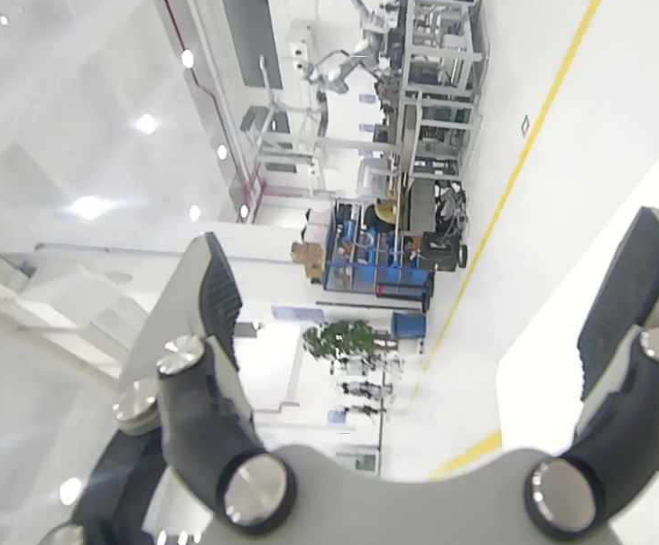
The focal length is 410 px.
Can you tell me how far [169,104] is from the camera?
6603mm

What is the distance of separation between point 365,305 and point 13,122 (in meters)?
4.455

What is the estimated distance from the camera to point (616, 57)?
1387 millimetres

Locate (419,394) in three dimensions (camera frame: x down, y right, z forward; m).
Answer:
(1.699, 1.347, 5.963)

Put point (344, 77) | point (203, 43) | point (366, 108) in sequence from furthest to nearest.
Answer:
point (203, 43) → point (366, 108) → point (344, 77)

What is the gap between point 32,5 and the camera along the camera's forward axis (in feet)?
14.453

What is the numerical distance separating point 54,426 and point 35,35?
186.91 inches

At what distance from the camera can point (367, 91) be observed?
13.323 feet

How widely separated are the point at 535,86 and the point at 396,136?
6.658ft

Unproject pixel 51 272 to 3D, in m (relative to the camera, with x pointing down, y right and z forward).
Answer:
(-0.108, -3.377, 5.987)

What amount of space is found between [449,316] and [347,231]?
6.709 ft

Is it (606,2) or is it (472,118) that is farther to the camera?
(472,118)

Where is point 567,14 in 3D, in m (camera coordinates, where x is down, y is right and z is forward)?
(-1.426, 1.303, 1.804)

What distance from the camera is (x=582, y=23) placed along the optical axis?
1.645 meters

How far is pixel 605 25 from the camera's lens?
1.461 meters

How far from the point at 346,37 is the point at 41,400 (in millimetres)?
6313

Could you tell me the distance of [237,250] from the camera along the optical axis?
6.844 m

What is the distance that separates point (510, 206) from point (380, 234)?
286.2 centimetres

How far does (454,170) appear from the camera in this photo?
4.456m

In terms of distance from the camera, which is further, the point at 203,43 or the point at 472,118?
the point at 203,43

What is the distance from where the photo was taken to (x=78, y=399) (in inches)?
268.03

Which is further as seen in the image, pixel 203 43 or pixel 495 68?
pixel 203 43

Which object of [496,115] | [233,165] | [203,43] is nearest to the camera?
[496,115]
